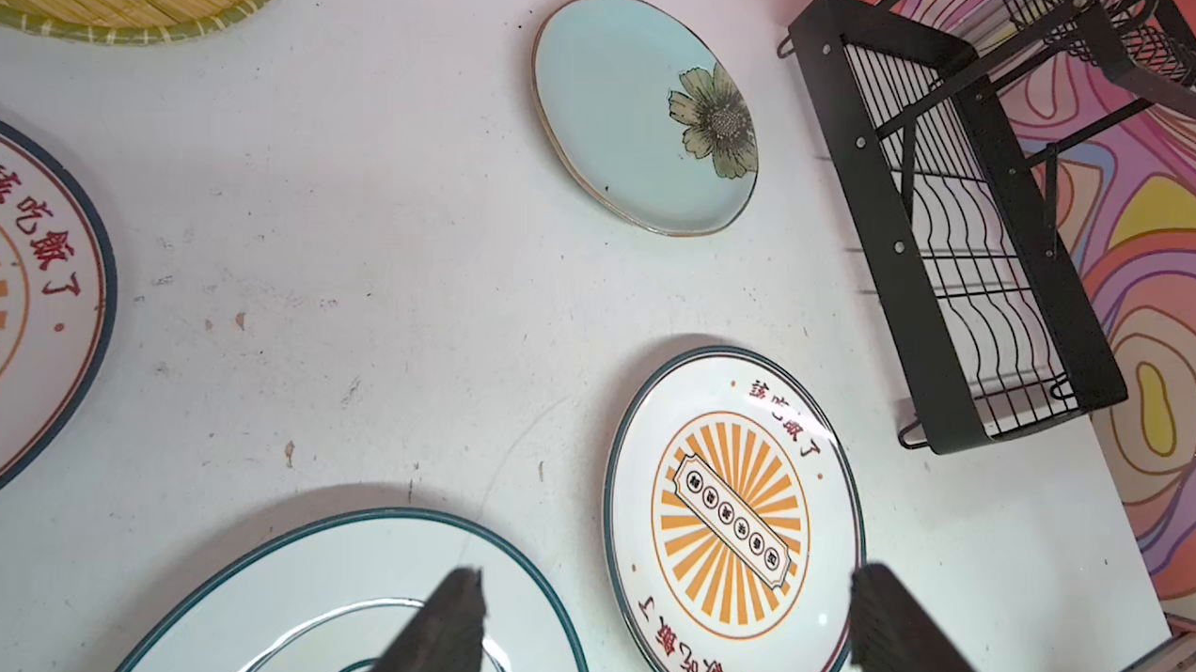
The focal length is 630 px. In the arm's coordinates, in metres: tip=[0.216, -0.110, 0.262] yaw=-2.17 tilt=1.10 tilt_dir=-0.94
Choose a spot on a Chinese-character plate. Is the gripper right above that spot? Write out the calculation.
Chinese-character plate: at (735, 528)
Where the gripper would land: (349, 629)
Error right in the image ≈ 0.214 m
Error up in the image ≈ 0.053 m
Image right, in the arm's axes = (cos(yaw), sin(yaw)) = (cos(-2.17), sin(-2.17)) = (-0.564, -0.826)
Image up, in the arm's axes = (-sin(yaw), cos(yaw)) = (0.826, -0.564)
Move = error right * image right + error up * image up = 0.214 * (-0.564, -0.826) + 0.053 * (0.826, -0.564) = (-0.077, -0.207) m
Goal = tip + move = (0.216, -0.110) + (-0.077, -0.207) = (0.139, -0.317) m
Length of the move = sqrt((-0.077)^2 + (-0.207)^2) = 0.221 m
Lined up (within 0.02 m)? 0.221 >= 0.02, so no
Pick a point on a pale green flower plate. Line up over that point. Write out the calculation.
Pale green flower plate: at (641, 105)
Where the gripper would land: (349, 629)
Error right in the image ≈ 0.133 m
Error up in the image ≈ 0.337 m
Image right, in the arm's axes = (cos(yaw), sin(yaw)) = (cos(-2.17), sin(-2.17)) = (-0.564, -0.826)
Image up, in the arm's axes = (-sin(yaw), cos(yaw)) = (0.826, -0.564)
Move = error right * image right + error up * image up = 0.133 * (-0.564, -0.826) + 0.337 * (0.826, -0.564) = (0.203, -0.300) m
Goal = tip + move = (0.216, -0.110) + (0.203, -0.300) = (0.419, -0.410) m
Length of the move = sqrt(0.203^2 + (-0.300)^2) = 0.362 m
Lined up before moving (within 0.02 m)? 0.362 >= 0.02, so no
